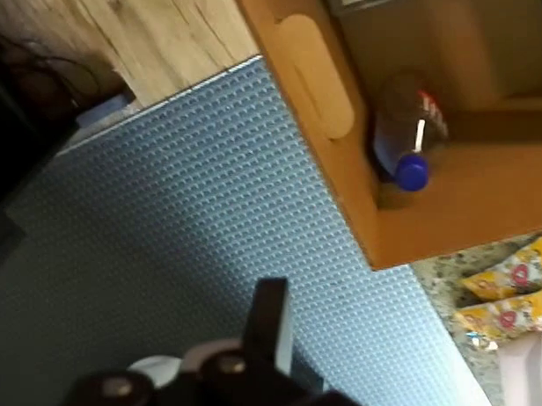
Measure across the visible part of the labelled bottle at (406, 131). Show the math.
Actual size ≈ 7.1 cm
Edge pixels: (375, 128), (447, 136)
Apparent size = √((447 − 375)² + (136 − 128)²) = 72 px
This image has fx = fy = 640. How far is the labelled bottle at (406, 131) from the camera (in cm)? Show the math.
Distance = focal length × actual size / apparent size = 640 × 7.1 / 72 = 63.1 cm
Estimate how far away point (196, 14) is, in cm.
155.1
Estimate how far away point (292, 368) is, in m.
2.23
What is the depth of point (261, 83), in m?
1.64
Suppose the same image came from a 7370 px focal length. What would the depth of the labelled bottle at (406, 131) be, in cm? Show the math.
Distance = focal length × actual size / apparent size = 7370 × 7.1 / 72 = 726.8 cm
